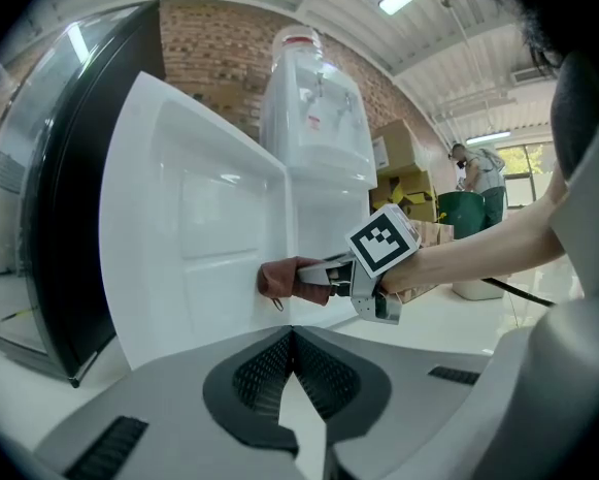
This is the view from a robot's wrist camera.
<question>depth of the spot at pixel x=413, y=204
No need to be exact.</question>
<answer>0.64 meters.</answer>
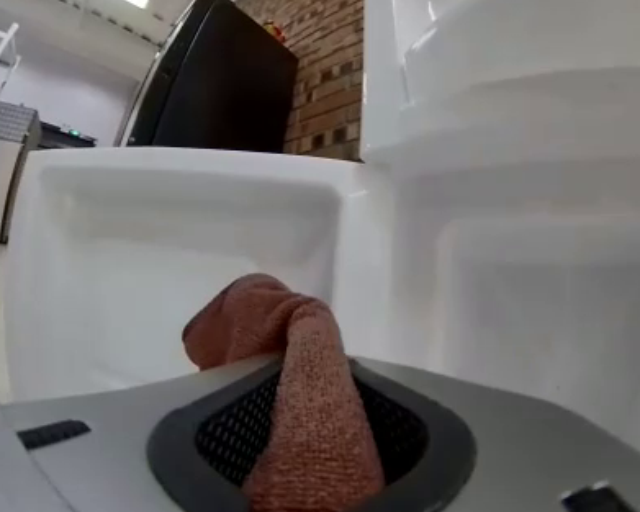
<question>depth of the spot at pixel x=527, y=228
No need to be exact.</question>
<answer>0.11 meters.</answer>
